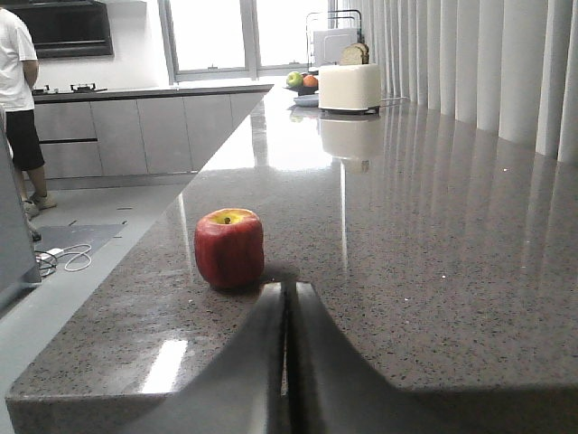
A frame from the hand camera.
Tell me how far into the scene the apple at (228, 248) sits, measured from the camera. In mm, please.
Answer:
About 404 millimetres.
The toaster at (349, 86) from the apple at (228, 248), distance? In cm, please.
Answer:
About 134.6 centimetres.
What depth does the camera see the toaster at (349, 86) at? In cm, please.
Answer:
About 163.7 centimetres.
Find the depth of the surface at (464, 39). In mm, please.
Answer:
About 1300 millimetres.
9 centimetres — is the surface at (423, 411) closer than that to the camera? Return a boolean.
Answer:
True
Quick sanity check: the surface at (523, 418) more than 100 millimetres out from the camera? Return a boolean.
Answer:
True
